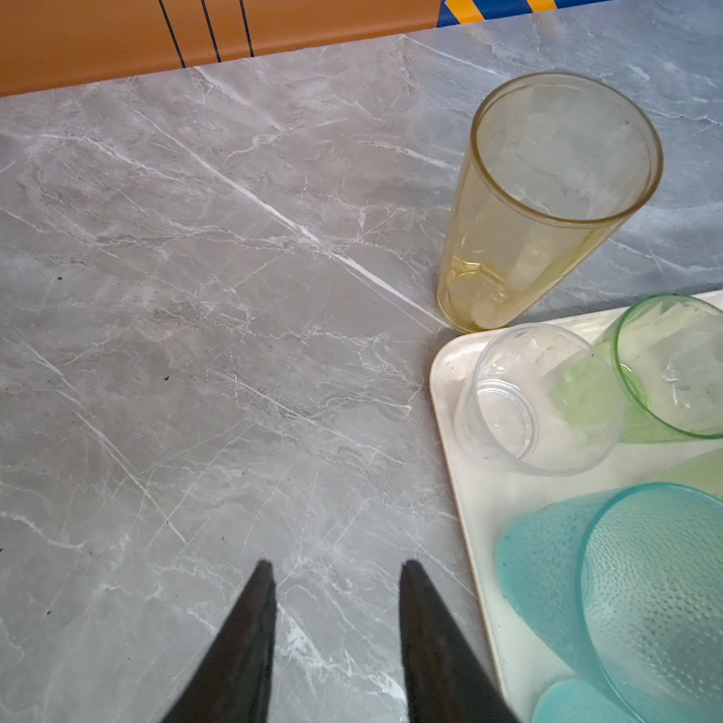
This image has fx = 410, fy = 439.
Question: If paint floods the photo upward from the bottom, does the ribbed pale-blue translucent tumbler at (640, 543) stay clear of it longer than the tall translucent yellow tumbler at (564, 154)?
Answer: no

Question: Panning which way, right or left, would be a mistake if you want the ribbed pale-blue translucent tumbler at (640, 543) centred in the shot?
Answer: left

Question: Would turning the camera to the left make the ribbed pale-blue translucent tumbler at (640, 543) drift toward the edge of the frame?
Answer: yes

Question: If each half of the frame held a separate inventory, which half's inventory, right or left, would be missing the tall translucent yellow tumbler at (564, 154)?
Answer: left

